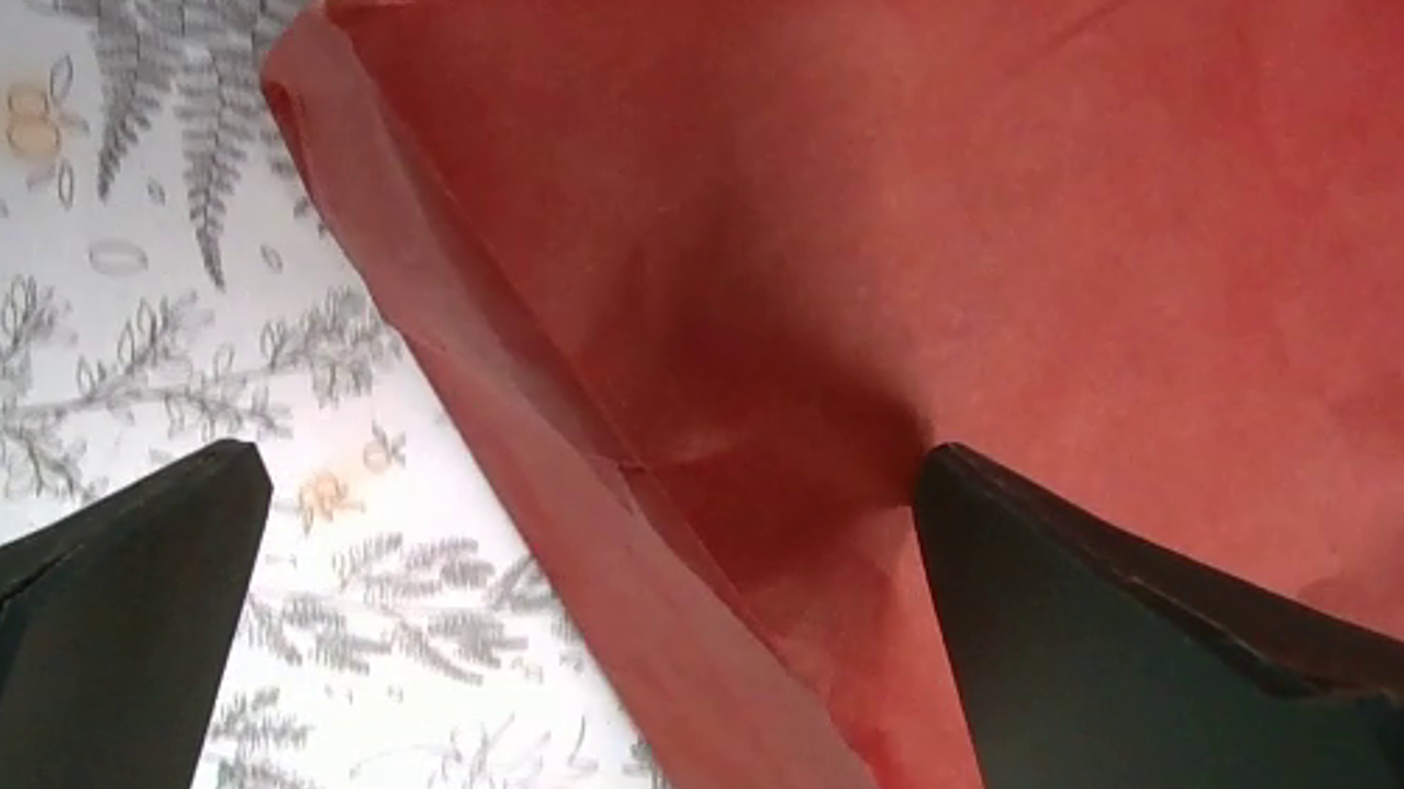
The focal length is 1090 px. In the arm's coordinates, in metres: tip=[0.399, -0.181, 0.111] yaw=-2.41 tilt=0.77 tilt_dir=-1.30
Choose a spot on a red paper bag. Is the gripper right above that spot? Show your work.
Red paper bag: at (983, 65)
Going straight down, the gripper lands at: (586, 469)
Error right in the image ≈ 0.053 m
Error up in the image ≈ 0.055 m
Image right, in the arm's axes = (cos(yaw), sin(yaw)) = (cos(-2.41), sin(-2.41)) = (-0.744, -0.668)
Image up, in the arm's axes = (-sin(yaw), cos(yaw)) = (0.668, -0.744)
Move = error right × image right + error up × image up = 0.053 × (-0.744, -0.668) + 0.055 × (0.668, -0.744) = (-0.003, -0.076) m
New position = tip + move = (0.399, -0.181) + (-0.003, -0.076) = (0.396, -0.257) m
Distance to move = √((-0.003)² + (-0.076)²) = 0.076 m
Lined up (within 0.02 m)? 0.076 ≥ 0.02, so no
